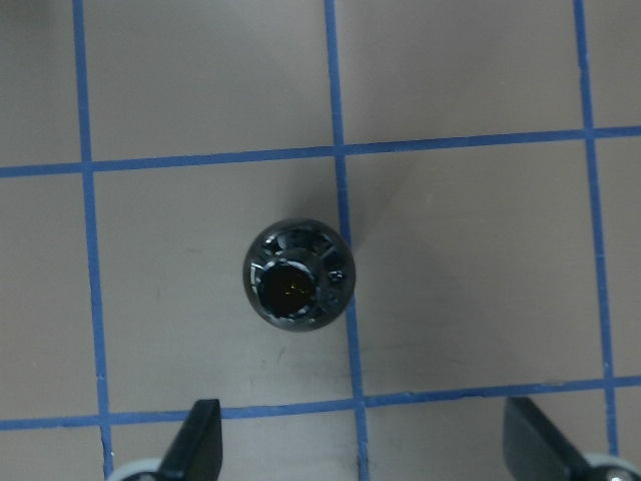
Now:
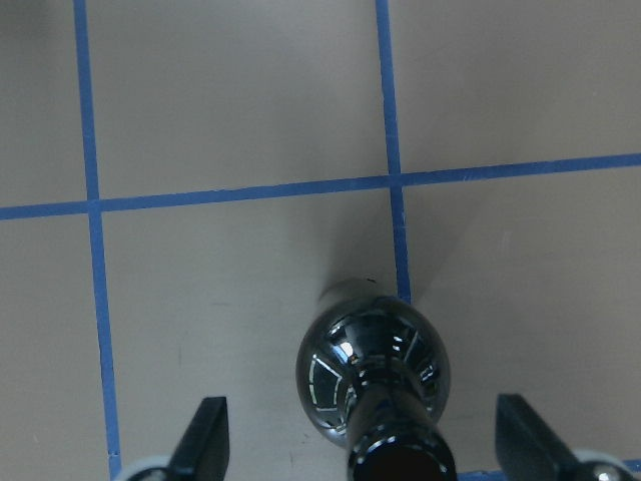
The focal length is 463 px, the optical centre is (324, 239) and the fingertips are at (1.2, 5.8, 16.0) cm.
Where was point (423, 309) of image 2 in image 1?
[360, 257]
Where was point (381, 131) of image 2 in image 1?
[327, 110]
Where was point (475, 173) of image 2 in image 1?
[404, 146]
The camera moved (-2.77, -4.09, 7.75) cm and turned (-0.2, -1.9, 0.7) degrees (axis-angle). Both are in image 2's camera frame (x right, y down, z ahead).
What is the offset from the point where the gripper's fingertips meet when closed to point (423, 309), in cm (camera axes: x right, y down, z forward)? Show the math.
In image 1: (360, 257)
Lens distortion: small
Corrected for the turn = (360, 257) rotated by (0.2, 1.9, -0.7) degrees = (376, 255)
Shift in y = 255 - 309 = -54 px
Pixels from centre = 255 - 239 = 16 px
Depth = (focal length × move down - pixels from centre × move ahead) / shift = (463 × (-4.09) - 16 × 7.75) / (-54) = (-1893.67 - 124) / (-54) = -2017.67 / (-54) = 37.4 cm
Right of the camera = (x - centre x) × depth / focal length = (423 - 324) × 37.4 / 463 = 8.0 cm
Down from the camera = (y - centre y) × depth / focal length = (309 - 239) × 37.4 / 463 = 5.7 cm
From the fingertips = (right, down, depth) - fingertips = (8.0, 5.7, 37.4) - (1.2, 5.8, 16.0) = (6.8, -0.1, 21.4) cm
Would closing now pinch that exact spot? no
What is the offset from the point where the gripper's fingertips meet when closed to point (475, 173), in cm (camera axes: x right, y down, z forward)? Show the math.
In image 1: (404, 146)
Lens distortion: small
Corrected for the turn = (404, 146) rotated by (0.2, 1.9, -0.7) degrees = (419, 143)
Shift in x = 419 - 475 = -56 px
Pixels from centre = 419 - 324 = 95 px
Depth = (focal length × move right - pixels from centre × move ahead) / shift = (463 × (-2.77) - 95 × 7.75) / (-56) = (-1282.51 - 736.25) / (-56) = -2018.76 / (-56) = 36.0 cm
Right of the camera = (x - centre x) × depth / focal length = (475 - 324) × 36.0 / 463 = 11.7 cm
Down from the camera = (y - centre y) × depth / focal length = (173 - 239) × 36.0 / 463 = -5.1 cm
From the fingertips = (right, down, depth) - fingertips = (11.7, -5.1, 36.0) - (1.2, 5.8, 16.0) = (10.5, -10.9, 20.0) cm
Would closing now pinch that exact spot? no
